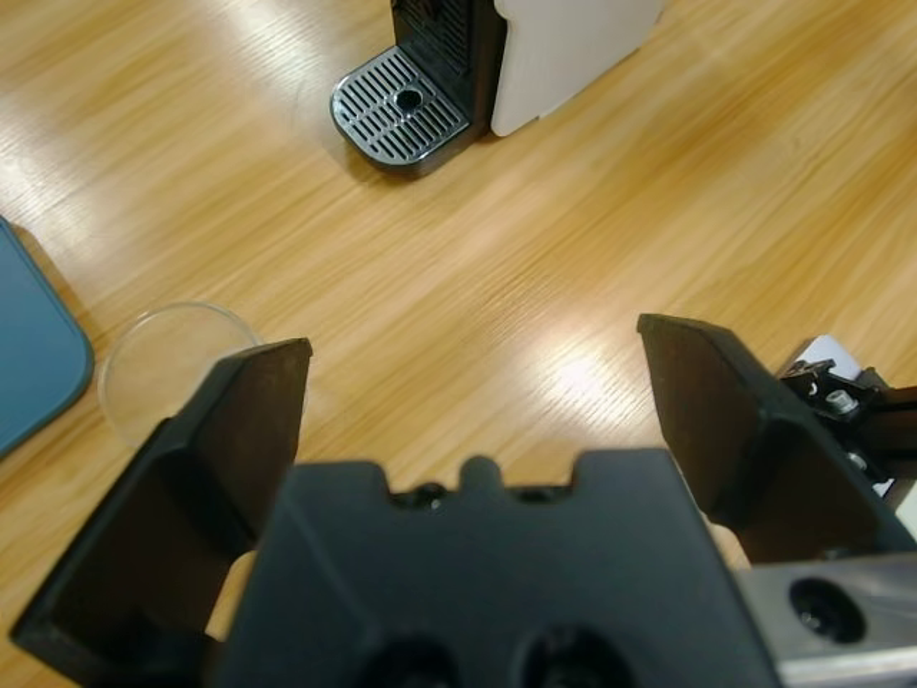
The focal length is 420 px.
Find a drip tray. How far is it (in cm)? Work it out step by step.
Pixel: (393, 113)
Edges: (353, 71), (440, 162)
Apparent size = sqrt((440 - 353)^2 + (162 - 71)^2) = 126 px
True size: about 8.8 cm
Depth = focal length * true size / apparent size = 420 * 8.8 / 126 = 29.3 cm
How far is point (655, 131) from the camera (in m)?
0.349
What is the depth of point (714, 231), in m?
0.336
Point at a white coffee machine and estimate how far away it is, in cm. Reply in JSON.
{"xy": [473, 68], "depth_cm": 26.2}
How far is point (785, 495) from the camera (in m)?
0.074
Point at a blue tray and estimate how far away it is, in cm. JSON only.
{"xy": [46, 351], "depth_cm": 26.7}
